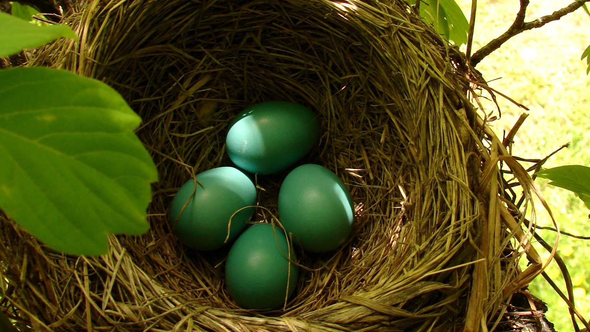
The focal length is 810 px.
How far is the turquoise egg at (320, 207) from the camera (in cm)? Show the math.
Edges: (315, 164), (315, 252)
True span ~ 2.4 cm
Apparent span = 252 - 164 = 88 px
Depth = focal length * true span / apparent span = 810 * 2.4 / 88 = 22.1 cm
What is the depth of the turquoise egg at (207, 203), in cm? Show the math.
Edges: (170, 209), (254, 209)
True span ~ 2.3 cm
Apparent span = 254 - 170 = 84 px
Depth = focal length * true span / apparent span = 810 * 2.3 / 84 = 22.2 cm
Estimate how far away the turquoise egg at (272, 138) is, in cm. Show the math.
Edges: (226, 136), (319, 136)
True span ~ 2.7 cm
Apparent span = 319 - 226 = 93 px
Depth = focal length * true span / apparent span = 810 * 2.7 / 93 = 23.5 cm
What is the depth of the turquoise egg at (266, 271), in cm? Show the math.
Edges: (261, 223), (261, 309)
True span ~ 2.3 cm
Apparent span = 309 - 223 = 86 px
Depth = focal length * true span / apparent span = 810 * 2.3 / 86 = 21.7 cm
